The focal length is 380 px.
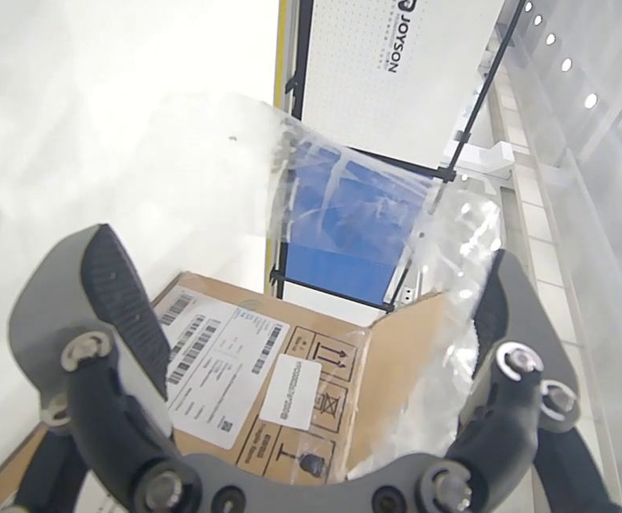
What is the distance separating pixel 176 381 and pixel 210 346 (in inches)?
1.28

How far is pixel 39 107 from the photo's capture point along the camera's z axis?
0.142 meters

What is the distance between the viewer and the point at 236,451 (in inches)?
8.15

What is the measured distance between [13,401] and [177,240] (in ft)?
0.484

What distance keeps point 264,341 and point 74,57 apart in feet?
0.644

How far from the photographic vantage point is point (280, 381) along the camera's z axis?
0.807 feet

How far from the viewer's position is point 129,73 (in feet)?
0.604

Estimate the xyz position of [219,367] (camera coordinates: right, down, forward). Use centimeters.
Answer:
(-5.9, 7.1, 24.7)

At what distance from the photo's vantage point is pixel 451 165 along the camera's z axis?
2.349m

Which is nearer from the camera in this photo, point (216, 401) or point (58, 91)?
point (58, 91)

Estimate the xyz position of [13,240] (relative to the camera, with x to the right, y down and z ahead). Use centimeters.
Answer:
(-12.2, -0.7, 15.1)

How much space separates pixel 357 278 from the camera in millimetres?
3247

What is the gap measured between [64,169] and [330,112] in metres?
2.331

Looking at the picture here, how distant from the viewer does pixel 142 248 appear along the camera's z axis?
0.813 feet

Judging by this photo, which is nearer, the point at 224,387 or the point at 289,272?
the point at 224,387

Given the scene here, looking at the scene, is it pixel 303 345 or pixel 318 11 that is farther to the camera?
pixel 318 11

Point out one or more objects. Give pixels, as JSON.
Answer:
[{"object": "crumpled clear film", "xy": [364, 198]}]

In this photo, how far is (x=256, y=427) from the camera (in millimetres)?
220
